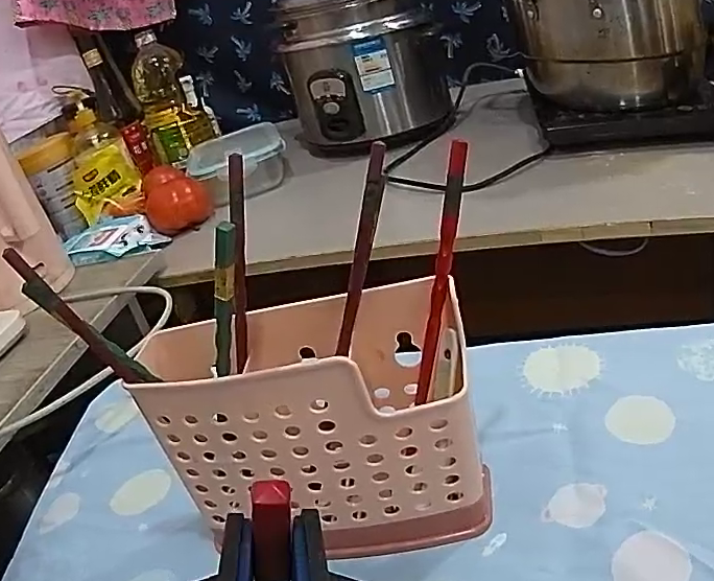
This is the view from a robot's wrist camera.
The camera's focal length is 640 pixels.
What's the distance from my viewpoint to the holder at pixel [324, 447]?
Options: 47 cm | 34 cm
34 cm
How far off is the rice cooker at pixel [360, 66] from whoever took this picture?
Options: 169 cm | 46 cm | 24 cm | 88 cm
88 cm
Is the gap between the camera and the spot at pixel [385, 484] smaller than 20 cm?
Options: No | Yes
No
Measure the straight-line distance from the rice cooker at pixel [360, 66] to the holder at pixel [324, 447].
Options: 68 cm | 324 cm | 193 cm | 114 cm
68 cm
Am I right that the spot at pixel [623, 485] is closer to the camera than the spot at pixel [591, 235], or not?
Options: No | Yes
Yes
